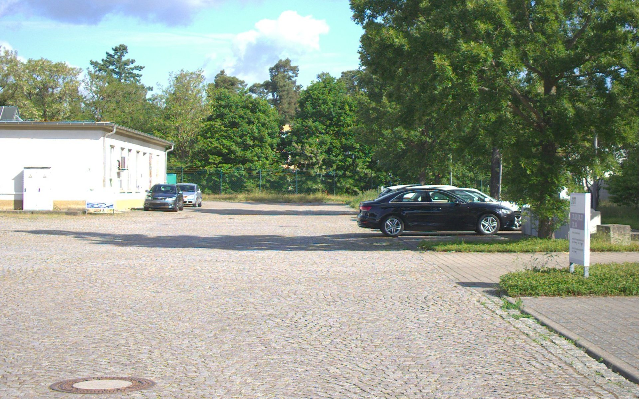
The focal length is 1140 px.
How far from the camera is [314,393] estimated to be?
8484 mm

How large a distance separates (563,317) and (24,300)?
23.6 ft

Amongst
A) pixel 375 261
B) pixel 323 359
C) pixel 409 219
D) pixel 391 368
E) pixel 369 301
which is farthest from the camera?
pixel 409 219

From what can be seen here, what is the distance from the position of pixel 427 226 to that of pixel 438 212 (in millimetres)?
573

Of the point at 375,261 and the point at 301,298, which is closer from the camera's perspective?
the point at 301,298

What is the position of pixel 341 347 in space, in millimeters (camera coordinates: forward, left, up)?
(11061, -236, -1463)

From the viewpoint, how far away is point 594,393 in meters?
8.57

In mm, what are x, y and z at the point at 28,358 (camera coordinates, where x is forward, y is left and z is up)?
(10261, 2602, -1463)

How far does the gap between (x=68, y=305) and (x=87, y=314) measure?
1167 millimetres

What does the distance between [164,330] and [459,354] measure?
133 inches

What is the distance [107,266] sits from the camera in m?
20.9

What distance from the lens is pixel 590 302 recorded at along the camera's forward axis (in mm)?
14801

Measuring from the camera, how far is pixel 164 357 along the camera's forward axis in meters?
10.2

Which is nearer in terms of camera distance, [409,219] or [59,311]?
[59,311]

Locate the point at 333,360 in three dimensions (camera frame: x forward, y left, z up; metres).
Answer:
(10.08, -0.14, -1.45)

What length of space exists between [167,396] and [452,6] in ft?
59.4

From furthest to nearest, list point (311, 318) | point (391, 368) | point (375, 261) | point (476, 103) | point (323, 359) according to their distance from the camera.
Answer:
point (476, 103)
point (375, 261)
point (311, 318)
point (323, 359)
point (391, 368)

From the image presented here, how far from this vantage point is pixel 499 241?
30.5 m

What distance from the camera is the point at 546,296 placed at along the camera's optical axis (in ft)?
49.3

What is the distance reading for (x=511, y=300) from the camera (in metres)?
15.0

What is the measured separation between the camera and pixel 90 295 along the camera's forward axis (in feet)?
51.8

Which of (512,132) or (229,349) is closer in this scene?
(229,349)

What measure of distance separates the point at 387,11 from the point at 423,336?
15.7m
